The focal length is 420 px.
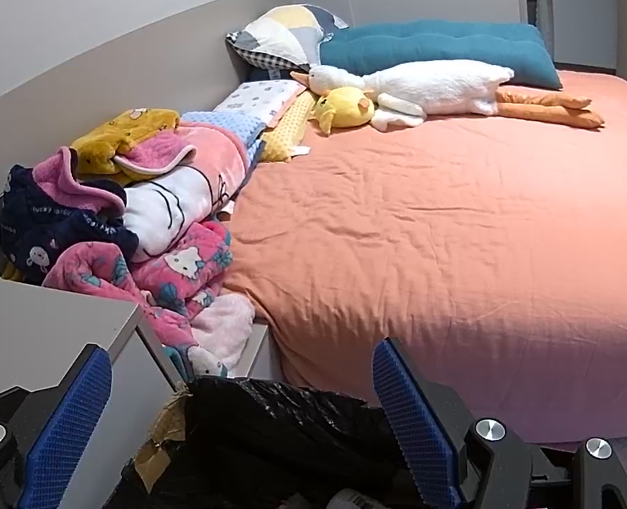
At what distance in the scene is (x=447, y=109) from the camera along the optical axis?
131.0 cm

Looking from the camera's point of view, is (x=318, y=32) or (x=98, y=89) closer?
(x=98, y=89)

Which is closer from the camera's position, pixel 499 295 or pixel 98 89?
pixel 499 295

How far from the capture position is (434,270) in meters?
0.810

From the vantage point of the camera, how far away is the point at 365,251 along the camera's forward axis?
87.7cm

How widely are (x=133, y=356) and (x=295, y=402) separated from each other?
0.598 ft

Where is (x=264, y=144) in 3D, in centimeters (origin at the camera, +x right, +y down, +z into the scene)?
(-14.5, -33.7, 124.4)

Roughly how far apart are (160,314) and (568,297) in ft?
2.435

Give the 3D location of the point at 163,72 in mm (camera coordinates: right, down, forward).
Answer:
(-462, -583, 1171)

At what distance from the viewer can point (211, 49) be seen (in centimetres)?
146.1

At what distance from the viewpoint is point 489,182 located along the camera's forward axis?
996 mm

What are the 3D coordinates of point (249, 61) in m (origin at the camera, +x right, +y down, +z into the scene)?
(-0.254, -0.837, 1.655)

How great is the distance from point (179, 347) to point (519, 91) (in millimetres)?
1448

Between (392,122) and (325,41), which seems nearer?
(392,122)

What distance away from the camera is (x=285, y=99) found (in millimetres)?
1431

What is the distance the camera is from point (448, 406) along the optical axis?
0.291ft

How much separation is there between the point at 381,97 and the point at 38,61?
1.079m

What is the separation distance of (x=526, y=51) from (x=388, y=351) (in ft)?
5.837

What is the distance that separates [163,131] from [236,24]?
106.7 centimetres

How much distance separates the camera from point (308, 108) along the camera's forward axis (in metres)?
1.463

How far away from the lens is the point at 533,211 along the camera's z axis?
0.882 metres

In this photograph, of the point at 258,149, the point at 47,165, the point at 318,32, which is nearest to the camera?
the point at 47,165

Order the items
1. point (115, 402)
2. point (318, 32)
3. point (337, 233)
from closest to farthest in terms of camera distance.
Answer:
point (115, 402) → point (337, 233) → point (318, 32)
